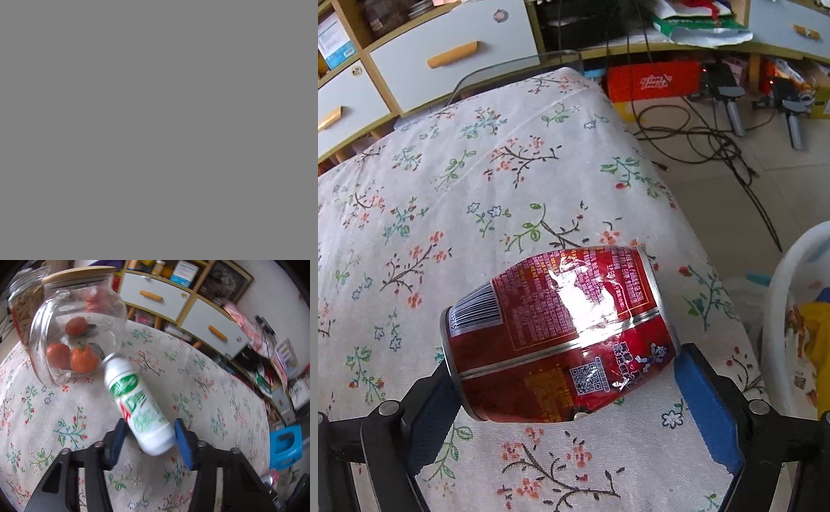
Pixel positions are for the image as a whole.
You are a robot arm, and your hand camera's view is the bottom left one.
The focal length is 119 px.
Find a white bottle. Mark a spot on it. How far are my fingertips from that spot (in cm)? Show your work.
Where the fingertips would meet: at (151, 420), depth ≈ 13.1 cm
White bottle: at (138, 404), depth ≈ 10.6 cm
Ahead = object depth - fingertip depth = 10.6 - 13.1 = -2.5 cm
Right of the fingertips ≈ -1.1 cm
Down from the fingertips ≈ -2.1 cm
Distance = sqrt(ahead^2 + right^2 + down^2) = sqrt((-2.5)^2 + (-1.1)^2 + (-2.1)^2) = 3.4 cm
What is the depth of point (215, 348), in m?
0.580
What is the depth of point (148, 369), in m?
0.174
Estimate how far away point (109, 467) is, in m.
0.062
